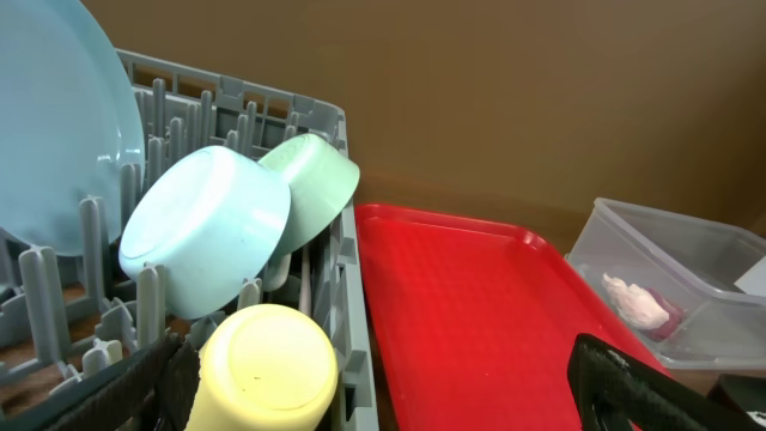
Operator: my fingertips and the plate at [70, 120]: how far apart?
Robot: ~0.314 m
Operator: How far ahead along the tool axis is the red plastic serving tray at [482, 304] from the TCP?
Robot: ~0.253 m
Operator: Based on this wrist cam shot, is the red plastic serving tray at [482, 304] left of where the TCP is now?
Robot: no
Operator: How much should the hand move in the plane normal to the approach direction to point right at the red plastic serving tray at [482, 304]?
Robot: 0.104 m right, 0.189 m down
